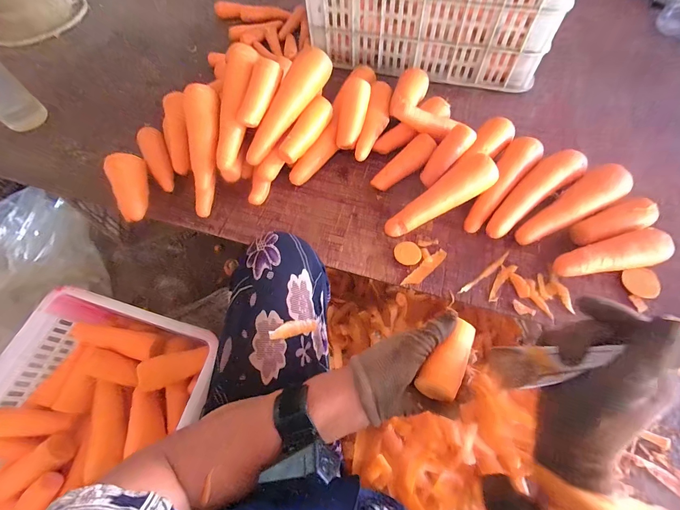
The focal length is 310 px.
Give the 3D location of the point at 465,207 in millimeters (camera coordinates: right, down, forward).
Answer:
(214, -80, 521)

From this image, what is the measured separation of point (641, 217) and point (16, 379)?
1047 millimetres

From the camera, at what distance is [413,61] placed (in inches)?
25.96

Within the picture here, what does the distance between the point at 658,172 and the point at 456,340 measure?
1.783 feet

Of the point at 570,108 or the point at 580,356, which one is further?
the point at 570,108

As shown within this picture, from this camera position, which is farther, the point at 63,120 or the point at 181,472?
the point at 63,120

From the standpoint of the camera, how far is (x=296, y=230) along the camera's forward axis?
0.53 m

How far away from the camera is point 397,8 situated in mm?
592

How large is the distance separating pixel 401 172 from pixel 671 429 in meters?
0.81

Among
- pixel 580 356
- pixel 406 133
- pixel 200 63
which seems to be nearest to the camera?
pixel 580 356

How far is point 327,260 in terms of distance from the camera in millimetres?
497

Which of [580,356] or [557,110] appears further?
[557,110]

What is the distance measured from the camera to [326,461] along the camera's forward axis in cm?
25.6

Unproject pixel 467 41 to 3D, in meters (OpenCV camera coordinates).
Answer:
(0.251, -0.423, 0.605)

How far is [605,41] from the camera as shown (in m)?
0.72

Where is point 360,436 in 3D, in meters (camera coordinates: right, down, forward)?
(0.028, 0.250, 0.422)

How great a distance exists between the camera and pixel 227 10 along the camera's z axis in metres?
0.79

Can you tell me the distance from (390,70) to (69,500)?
0.82 metres

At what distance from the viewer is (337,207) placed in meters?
0.55

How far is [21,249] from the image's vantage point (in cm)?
78.6

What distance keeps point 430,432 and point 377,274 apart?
22.8cm

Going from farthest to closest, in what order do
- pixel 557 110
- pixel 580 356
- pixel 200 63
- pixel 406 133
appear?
pixel 200 63, pixel 557 110, pixel 406 133, pixel 580 356

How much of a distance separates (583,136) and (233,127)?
646mm
